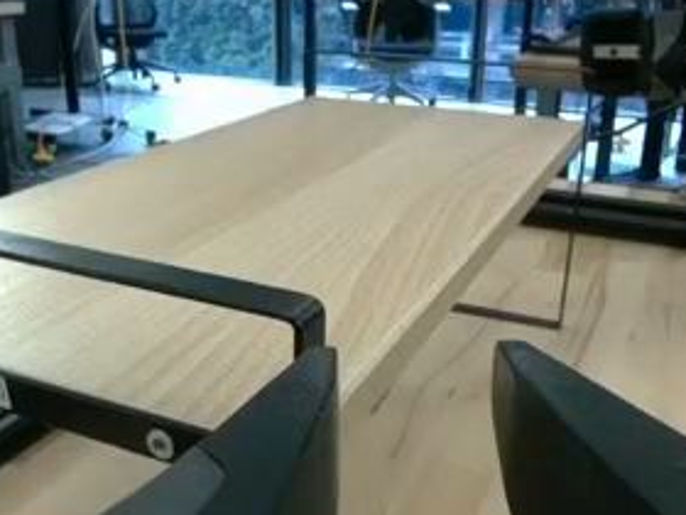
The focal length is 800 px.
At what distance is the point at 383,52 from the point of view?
382.5 cm

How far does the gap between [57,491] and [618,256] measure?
1.668 ft

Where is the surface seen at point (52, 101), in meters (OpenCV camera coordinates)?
(-1.642, -0.880, 4.449)

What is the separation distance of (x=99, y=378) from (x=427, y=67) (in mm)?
3911

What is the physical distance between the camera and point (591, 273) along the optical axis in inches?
26.13

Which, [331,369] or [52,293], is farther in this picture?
[52,293]

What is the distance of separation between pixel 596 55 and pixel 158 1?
15.862 ft

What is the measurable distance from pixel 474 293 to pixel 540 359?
527mm

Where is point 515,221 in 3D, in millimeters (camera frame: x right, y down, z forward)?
(72, -15, 333)

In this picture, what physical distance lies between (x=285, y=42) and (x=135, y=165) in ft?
14.61

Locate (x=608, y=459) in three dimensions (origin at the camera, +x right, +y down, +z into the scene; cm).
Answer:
(2.4, 1.8, 7.1)

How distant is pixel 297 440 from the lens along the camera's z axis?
0.249ft

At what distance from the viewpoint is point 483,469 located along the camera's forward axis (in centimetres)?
41.0

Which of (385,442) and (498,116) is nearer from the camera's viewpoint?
(385,442)

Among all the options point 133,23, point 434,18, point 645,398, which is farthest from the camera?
point 133,23

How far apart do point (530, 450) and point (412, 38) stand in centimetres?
382.2

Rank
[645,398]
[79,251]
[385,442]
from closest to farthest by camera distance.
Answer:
[79,251] < [385,442] < [645,398]

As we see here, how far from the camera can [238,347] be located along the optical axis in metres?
0.21

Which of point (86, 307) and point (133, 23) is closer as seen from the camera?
point (86, 307)

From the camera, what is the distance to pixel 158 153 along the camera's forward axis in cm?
40.4

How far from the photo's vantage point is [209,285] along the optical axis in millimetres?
164

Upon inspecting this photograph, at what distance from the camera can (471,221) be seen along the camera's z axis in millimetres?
315

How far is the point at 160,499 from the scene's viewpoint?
65 mm
